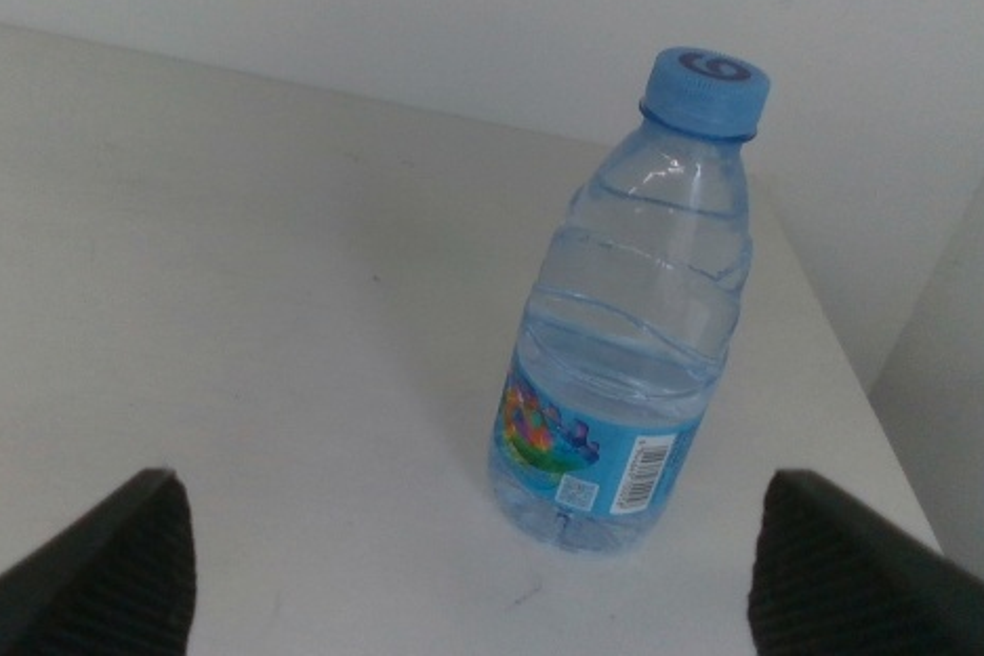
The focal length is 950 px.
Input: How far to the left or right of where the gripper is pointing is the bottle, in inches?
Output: 1.9 inches right.
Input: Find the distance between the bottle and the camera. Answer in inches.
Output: 10.5 inches.
